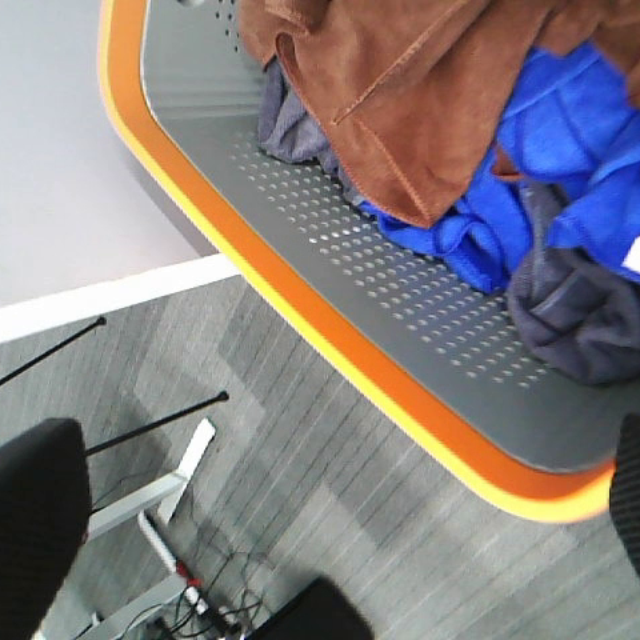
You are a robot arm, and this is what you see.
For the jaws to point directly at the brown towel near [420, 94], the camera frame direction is up.
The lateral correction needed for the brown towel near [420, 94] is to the right.
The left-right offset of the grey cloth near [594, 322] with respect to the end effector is 130 millimetres to the right.
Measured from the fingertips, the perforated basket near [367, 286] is 253 millimetres away.
